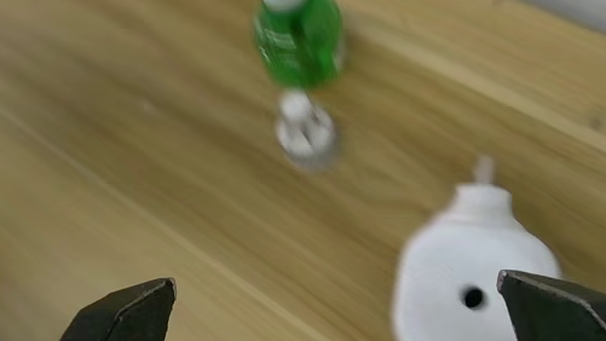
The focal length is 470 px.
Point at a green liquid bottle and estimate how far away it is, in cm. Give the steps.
Pixel: (300, 33)
Edge pixels: (257, 42), (340, 12)
Size in the image = √((340 - 257)² + (42 - 12)²) = 88 px
Physical size ≈ 4.1 cm
Distance = focal length × physical size / size in the image = 470 × 4.1 / 88 = 21.9 cm
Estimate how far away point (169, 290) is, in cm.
9.9
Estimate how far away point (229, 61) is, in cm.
24.9
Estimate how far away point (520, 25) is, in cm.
22.4
